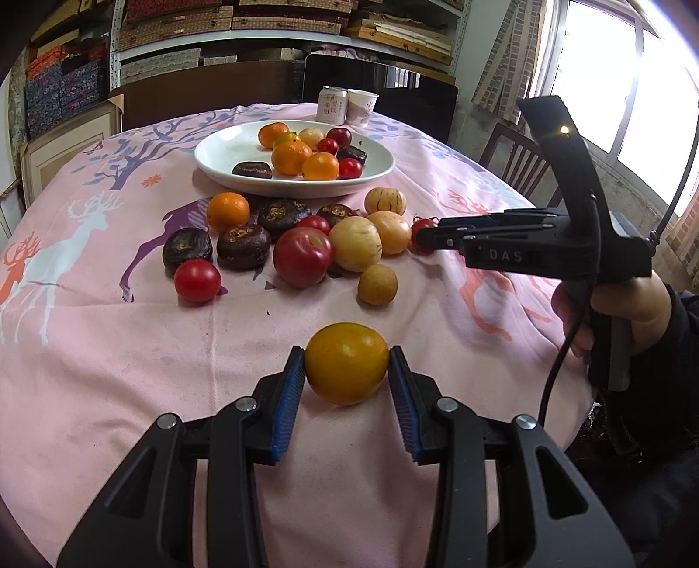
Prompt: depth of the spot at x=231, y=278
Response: Around 18.1 centimetres.

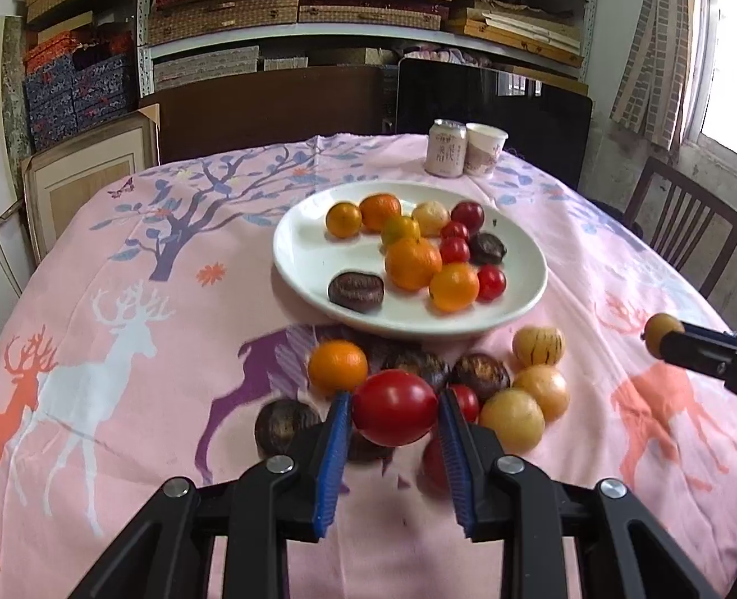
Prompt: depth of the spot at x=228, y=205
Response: Around 42.2 centimetres.

